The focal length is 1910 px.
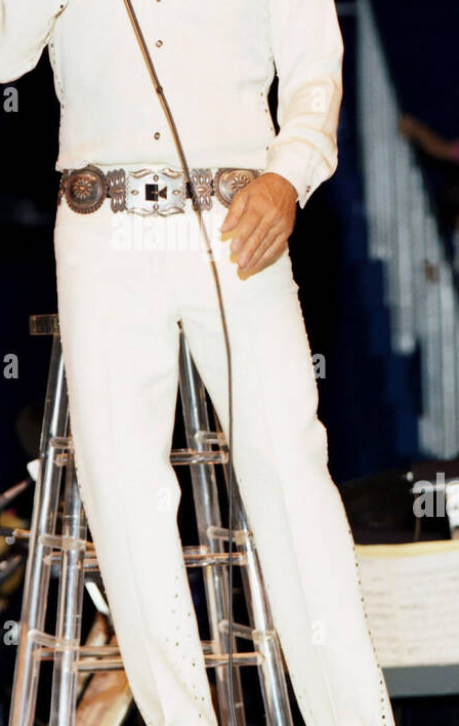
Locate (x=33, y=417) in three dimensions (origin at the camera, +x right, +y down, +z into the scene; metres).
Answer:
(-0.58, 0.16, 5.62)

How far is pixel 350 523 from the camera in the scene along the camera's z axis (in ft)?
18.1

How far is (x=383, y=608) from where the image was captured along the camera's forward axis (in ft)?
15.5

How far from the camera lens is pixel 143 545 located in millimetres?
3183

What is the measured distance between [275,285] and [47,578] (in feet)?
2.82

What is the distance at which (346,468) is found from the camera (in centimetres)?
845

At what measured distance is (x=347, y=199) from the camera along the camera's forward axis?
29.7ft

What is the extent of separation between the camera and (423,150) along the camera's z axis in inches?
351

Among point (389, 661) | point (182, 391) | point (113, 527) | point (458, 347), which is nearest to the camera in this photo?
point (113, 527)

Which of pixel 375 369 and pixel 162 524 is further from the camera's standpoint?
pixel 375 369

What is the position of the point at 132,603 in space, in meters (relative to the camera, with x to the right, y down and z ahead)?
(-0.16, 0.40, 3.20)

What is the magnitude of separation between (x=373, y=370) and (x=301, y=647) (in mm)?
5574

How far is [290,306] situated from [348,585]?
1.57 feet

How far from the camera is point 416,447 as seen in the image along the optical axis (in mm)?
8281

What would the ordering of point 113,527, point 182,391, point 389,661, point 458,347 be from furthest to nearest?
point 458,347 → point 389,661 → point 182,391 → point 113,527

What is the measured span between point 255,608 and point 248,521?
14.1 inches

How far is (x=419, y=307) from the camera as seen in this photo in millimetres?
8357

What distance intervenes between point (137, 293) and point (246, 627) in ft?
2.69

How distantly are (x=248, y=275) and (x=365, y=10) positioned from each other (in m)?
5.72

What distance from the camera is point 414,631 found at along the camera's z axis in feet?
15.5

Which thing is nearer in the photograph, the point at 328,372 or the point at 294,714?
the point at 294,714

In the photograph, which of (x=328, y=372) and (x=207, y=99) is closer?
(x=207, y=99)

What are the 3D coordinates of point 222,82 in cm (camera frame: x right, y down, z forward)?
(-1, -48, 325)
